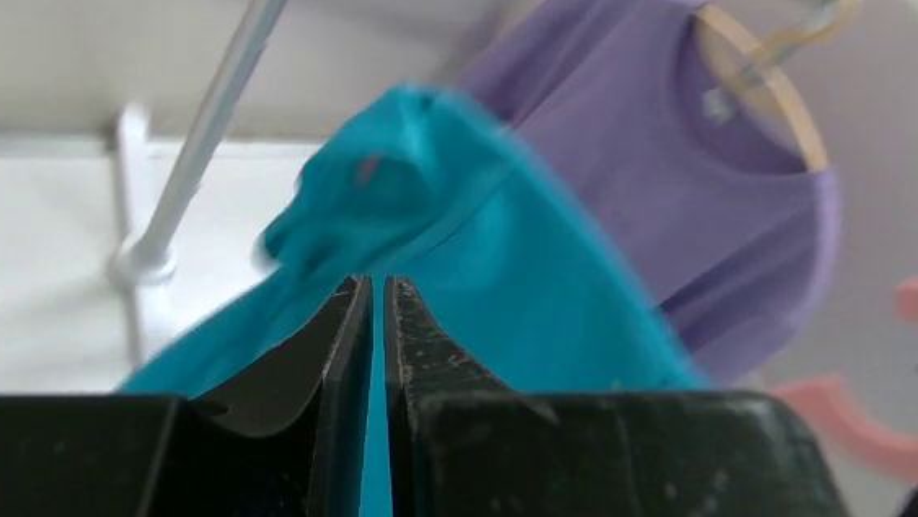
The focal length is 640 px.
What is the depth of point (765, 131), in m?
0.599
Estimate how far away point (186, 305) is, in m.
0.635
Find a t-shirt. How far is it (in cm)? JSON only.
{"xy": [716, 214], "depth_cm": 61.4}
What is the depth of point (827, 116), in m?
0.702
